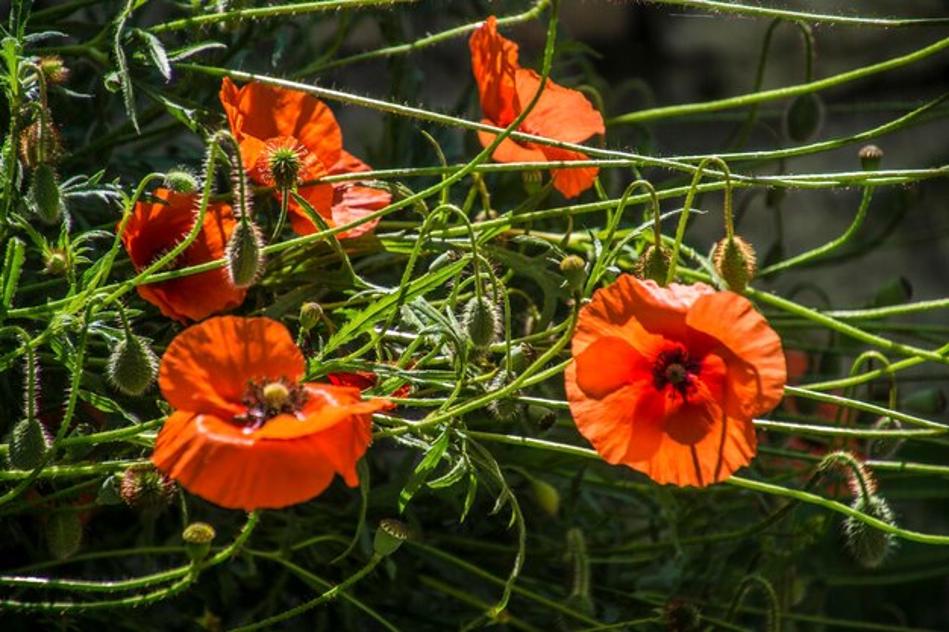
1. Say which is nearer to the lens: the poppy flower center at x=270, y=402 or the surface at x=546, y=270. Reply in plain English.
Comparing the poppy flower center at x=270, y=402 and the surface at x=546, y=270, the smaller distance from the camera belongs to the poppy flower center at x=270, y=402.
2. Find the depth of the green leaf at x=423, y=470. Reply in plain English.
The green leaf at x=423, y=470 sits 74.7 centimeters from the camera.
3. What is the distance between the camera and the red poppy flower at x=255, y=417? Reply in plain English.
Along the camera's viewing axis, the red poppy flower at x=255, y=417 is 69.7 centimeters out.
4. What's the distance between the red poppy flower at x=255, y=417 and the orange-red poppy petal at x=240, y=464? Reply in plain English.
The orange-red poppy petal at x=240, y=464 lies at a distance from the red poppy flower at x=255, y=417 of about 3.1 centimeters.
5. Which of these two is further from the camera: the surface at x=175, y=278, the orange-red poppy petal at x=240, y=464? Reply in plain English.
Between the surface at x=175, y=278 and the orange-red poppy petal at x=240, y=464, the more distant from the lens is the surface at x=175, y=278.
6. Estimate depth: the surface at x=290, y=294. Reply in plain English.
Looking through the camera, the surface at x=290, y=294 is about 80.3 centimeters away.
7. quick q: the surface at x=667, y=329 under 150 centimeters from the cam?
Yes.
